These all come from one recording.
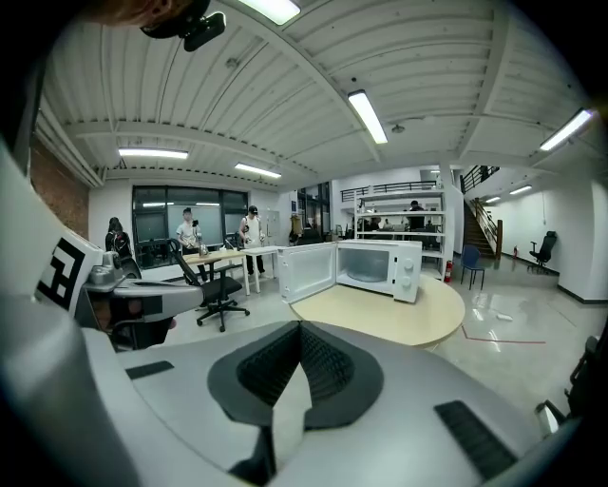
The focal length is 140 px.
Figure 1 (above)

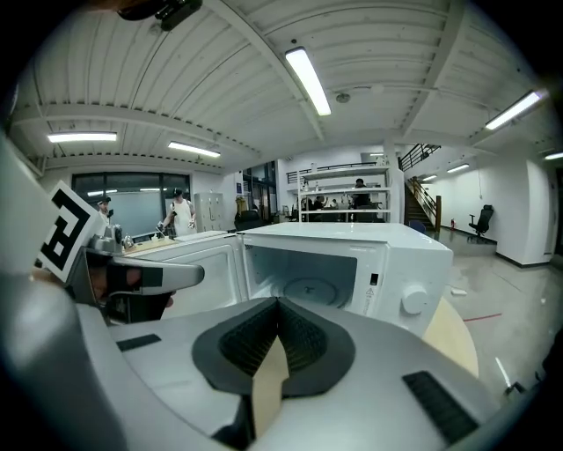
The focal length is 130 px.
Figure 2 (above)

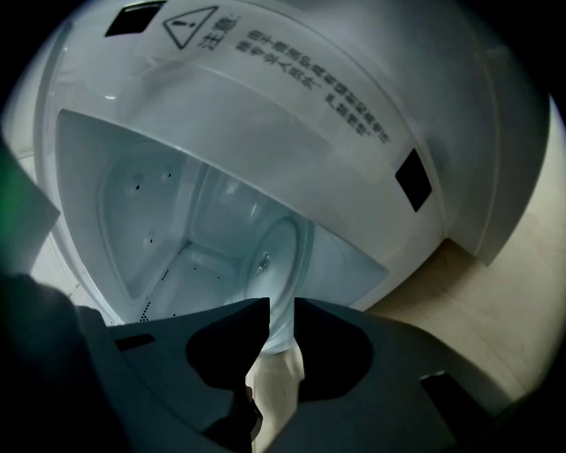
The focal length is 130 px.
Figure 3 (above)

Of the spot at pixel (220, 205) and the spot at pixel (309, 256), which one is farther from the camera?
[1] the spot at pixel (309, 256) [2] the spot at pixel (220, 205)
[2]
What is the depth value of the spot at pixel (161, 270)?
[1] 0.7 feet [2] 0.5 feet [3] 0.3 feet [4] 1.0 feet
[1]
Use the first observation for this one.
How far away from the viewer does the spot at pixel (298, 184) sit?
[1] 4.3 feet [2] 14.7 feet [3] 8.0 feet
[2]
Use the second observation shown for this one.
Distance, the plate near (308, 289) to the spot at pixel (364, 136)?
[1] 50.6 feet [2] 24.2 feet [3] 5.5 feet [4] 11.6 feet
[4]
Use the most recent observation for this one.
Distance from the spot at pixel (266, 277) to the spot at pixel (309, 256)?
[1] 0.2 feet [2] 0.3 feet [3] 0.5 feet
[2]
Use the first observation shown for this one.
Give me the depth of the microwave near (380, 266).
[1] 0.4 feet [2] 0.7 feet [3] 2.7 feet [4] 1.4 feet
[3]
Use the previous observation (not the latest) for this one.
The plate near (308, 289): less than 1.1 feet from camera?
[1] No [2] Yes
[1]
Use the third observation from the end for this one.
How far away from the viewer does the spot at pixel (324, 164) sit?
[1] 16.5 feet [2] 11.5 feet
[2]
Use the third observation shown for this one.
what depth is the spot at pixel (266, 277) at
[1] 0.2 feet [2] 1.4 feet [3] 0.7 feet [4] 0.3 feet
[3]
